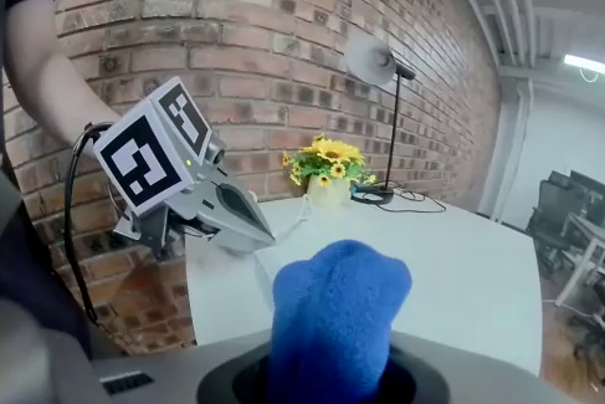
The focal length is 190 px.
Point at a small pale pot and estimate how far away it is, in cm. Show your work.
Location: (336, 193)
Opposite edges: (307, 190), (349, 190)
Size in the image = 349 - 307 = 42 px
Actual size ≈ 11.5 cm
Distance = focal length × actual size / size in the image = 190 × 11.5 / 42 = 52.0 cm
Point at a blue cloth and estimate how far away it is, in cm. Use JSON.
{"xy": [338, 301], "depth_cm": 6.9}
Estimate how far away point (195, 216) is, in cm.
14.0
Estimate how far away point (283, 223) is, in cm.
38.3
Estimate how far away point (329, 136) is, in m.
0.542
